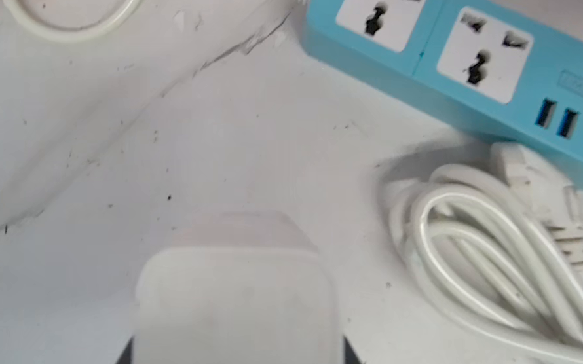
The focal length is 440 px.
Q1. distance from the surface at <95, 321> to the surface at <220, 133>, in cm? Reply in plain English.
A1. About 10.5 cm apart.

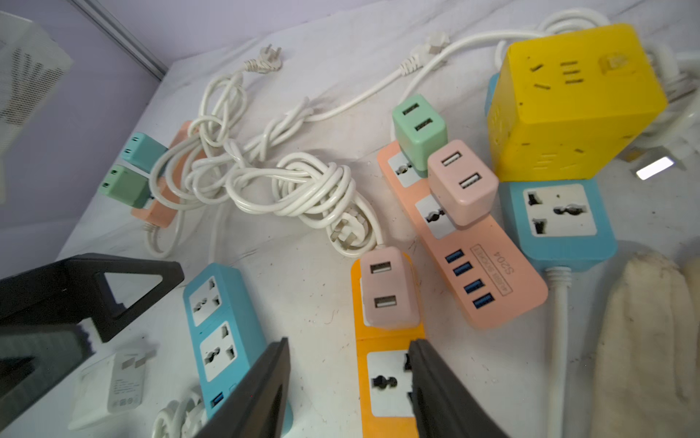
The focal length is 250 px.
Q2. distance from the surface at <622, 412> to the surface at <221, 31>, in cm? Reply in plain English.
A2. About 70.5 cm apart.

